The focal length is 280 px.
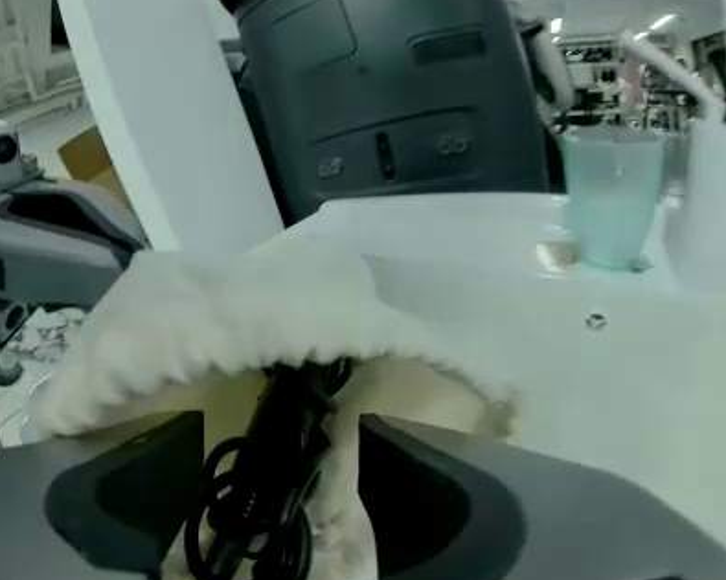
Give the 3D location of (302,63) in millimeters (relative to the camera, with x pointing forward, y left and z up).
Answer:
(422, 89, 425)

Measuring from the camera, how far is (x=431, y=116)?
1.407 ft

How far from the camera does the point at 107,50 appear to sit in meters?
0.228

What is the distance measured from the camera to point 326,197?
565 millimetres

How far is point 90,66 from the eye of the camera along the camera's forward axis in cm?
25.1

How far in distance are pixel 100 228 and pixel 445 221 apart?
1.002 ft

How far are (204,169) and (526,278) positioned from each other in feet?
1.662

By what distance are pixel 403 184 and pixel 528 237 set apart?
0.300 meters

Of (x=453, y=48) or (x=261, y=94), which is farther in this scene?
(x=261, y=94)

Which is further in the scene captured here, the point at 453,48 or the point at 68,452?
the point at 453,48

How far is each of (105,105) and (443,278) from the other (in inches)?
23.68

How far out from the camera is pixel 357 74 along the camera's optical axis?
1.356ft

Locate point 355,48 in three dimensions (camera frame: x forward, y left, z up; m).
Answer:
(0.389, -0.012, 0.409)

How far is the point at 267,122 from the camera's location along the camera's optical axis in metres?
0.538

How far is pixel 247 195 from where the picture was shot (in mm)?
510

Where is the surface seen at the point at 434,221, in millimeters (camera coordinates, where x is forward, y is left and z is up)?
(310, -81, 75)

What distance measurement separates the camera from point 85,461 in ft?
0.113

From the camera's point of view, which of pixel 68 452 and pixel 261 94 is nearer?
pixel 68 452

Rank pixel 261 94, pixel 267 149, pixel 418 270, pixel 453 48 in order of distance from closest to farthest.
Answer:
pixel 418 270
pixel 453 48
pixel 261 94
pixel 267 149

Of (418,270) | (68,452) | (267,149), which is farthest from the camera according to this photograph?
(267,149)

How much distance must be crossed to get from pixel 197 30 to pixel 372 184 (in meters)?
0.465

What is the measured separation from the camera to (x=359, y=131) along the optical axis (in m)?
0.470

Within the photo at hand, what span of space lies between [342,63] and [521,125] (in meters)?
0.318
